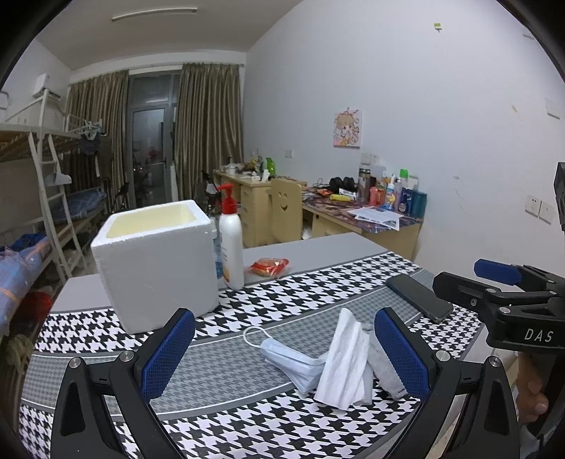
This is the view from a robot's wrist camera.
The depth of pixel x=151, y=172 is 311cm.
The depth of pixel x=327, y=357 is 21cm.
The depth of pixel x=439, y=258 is 101cm.
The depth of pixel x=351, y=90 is 130cm.
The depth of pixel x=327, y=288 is 43cm.
